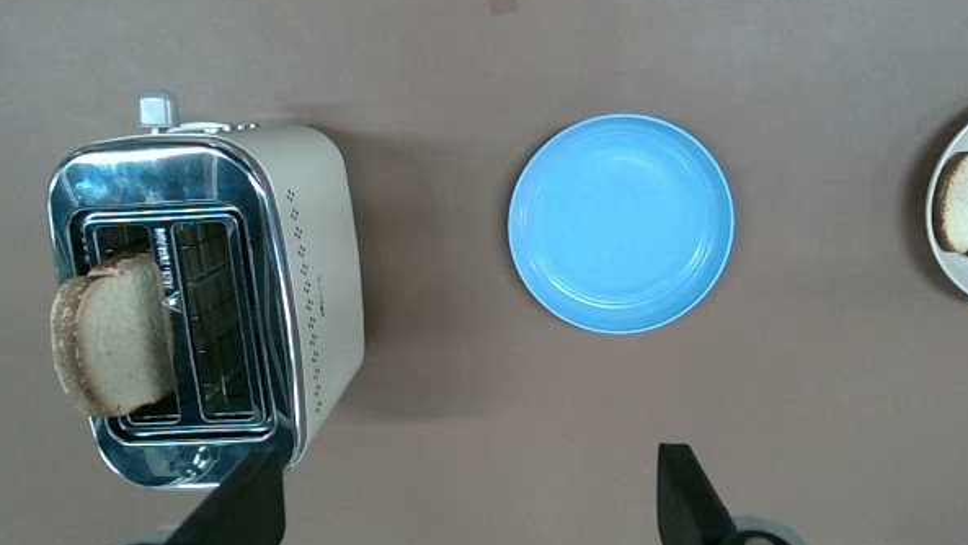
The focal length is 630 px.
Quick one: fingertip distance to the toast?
33.5 centimeters

